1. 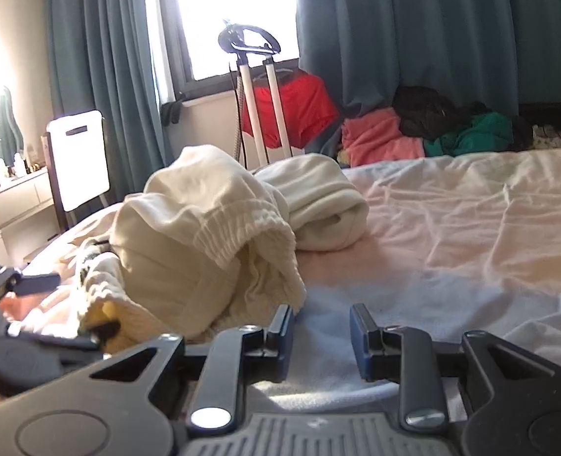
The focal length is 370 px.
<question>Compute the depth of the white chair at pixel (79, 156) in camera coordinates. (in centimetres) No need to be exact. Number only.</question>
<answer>129</answer>
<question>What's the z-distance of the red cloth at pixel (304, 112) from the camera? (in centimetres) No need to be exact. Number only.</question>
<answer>132</answer>
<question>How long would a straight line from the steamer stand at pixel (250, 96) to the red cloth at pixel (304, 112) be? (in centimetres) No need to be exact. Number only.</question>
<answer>26</answer>
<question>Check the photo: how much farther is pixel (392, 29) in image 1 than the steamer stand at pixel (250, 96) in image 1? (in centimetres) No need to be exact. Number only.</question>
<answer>23</answer>
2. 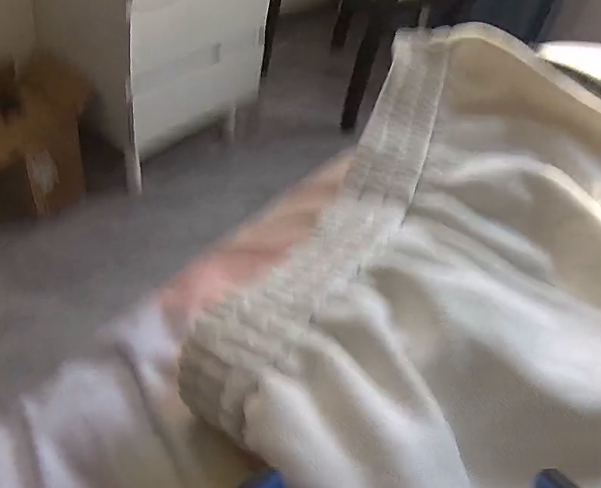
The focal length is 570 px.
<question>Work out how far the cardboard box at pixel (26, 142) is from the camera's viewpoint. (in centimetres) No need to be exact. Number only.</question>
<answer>100</answer>
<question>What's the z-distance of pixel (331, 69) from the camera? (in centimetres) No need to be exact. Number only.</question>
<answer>168</answer>
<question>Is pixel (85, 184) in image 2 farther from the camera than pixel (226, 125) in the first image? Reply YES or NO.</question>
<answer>NO</answer>
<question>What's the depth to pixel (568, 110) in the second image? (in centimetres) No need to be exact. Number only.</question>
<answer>36</answer>
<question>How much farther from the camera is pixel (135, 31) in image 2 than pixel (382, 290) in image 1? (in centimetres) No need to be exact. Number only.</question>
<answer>60</answer>
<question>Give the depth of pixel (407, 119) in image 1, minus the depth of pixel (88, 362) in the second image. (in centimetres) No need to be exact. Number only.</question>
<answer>108</answer>
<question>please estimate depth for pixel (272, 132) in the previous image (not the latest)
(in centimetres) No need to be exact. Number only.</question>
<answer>137</answer>
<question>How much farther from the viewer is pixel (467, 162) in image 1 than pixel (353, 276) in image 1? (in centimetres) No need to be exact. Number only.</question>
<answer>22</answer>
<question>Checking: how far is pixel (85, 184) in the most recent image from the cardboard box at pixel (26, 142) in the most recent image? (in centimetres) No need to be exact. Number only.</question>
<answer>23</answer>
